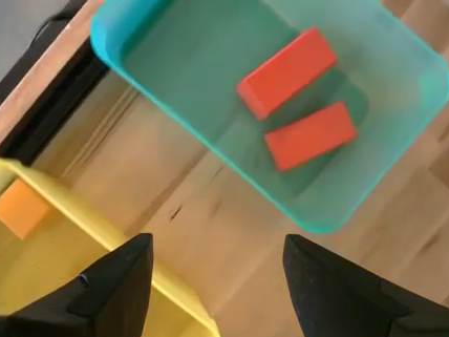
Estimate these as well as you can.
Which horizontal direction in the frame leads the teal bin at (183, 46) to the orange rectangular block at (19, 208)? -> left
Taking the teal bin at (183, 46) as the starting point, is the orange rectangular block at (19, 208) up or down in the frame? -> down
